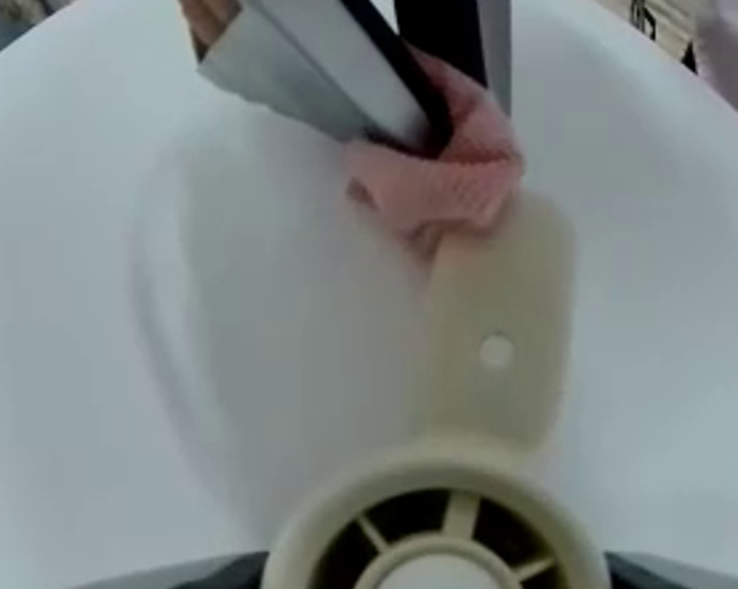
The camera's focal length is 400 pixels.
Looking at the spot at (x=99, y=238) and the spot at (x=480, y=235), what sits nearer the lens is the spot at (x=480, y=235).
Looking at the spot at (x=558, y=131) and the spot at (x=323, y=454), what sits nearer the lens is the spot at (x=323, y=454).
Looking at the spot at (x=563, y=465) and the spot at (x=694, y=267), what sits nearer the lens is the spot at (x=563, y=465).
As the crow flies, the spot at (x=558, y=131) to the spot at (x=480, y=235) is 0.096 m.
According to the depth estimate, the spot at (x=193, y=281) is 0.146 m from the camera.
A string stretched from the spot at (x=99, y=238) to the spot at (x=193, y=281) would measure 0.058 m.
